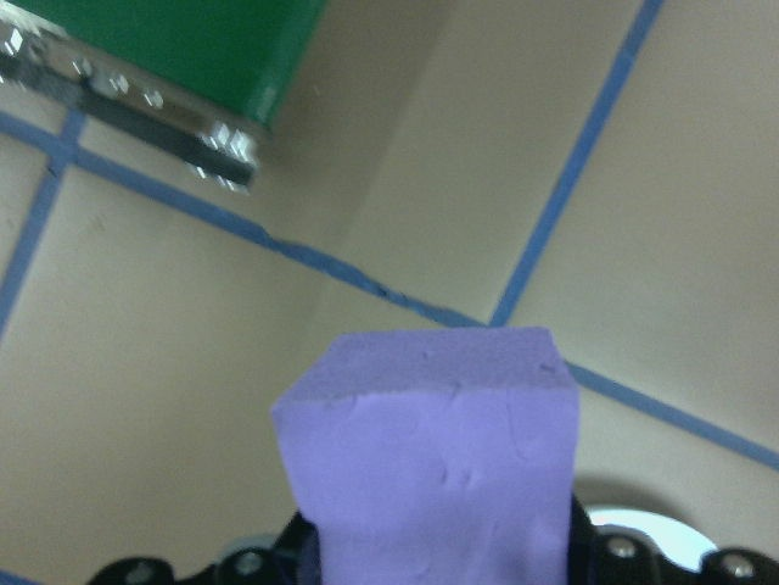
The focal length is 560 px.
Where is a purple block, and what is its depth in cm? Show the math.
Position in the image: (430, 458)
Opposite edges: (281, 456), (575, 456)
Apparent span = 575 - 281 = 294 px
Physical span ≈ 6.0 cm
Distance = focal length * physical span / apparent span = 560 * 6.0 / 294 = 11.4 cm
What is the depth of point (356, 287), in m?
0.307
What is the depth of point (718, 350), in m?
0.329
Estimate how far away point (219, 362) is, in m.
0.308
